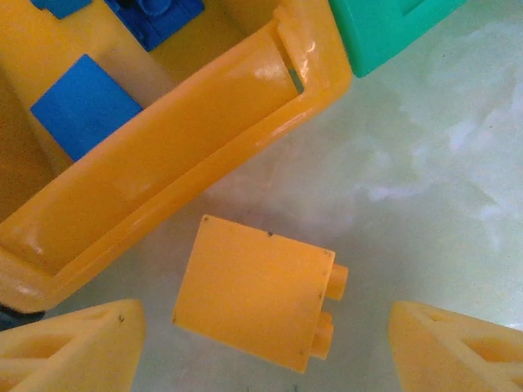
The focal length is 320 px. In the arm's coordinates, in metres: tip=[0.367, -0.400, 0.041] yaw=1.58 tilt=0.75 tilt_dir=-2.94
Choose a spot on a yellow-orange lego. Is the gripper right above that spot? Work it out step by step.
Yellow-orange lego: at (257, 289)
Going straight down, the gripper lands at: (265, 296)
Gap right in the image: about 0.000 m
Gap up in the image: about 0.002 m
Image right, in the arm's axes = (cos(yaw), sin(yaw)) = (cos(1.58), sin(1.58)) = (-0.009, 1.000)
Image up, in the arm's axes = (-sin(yaw), cos(yaw)) = (-1.000, -0.009)
Move = gap right * image right + gap up * image up = 0.000 * (-0.009, 1.000) + 0.002 * (-1.000, -0.009) = (-0.002, 0.000) m
Goal = tip + move = (0.367, -0.400) + (-0.002, 0.000) = (0.365, -0.400) m
Distance to move = sqrt((-0.002)^2 + 0.000^2) = 0.002 m
Lined up (within 0.02 m)? 0.002 < 0.02, so yes
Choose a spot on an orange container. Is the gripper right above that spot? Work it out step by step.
Orange container: at (205, 139)
Going straight down, the gripper lands at: (265, 296)
Gap right in the image: about -0.014 m
Gap up in the image: about 0.042 m
Image right, in the arm's axes = (cos(yaw), sin(yaw)) = (cos(1.58), sin(1.58)) = (-0.009, 1.000)
Image up, in the arm's axes = (-sin(yaw), cos(yaw)) = (-1.000, -0.009)
Move = gap right * image right + gap up * image up = -0.014 * (-0.009, 1.000) + 0.042 * (-1.000, -0.009) = (-0.042, -0.014) m
Goal = tip + move = (0.367, -0.400) + (-0.042, -0.014) = (0.325, -0.414) m
Distance to move = sqrt((-0.042)^2 + (-0.014)^2) = 0.044 m
Lined up (within 0.02 m)? 0.044 >= 0.02, so no
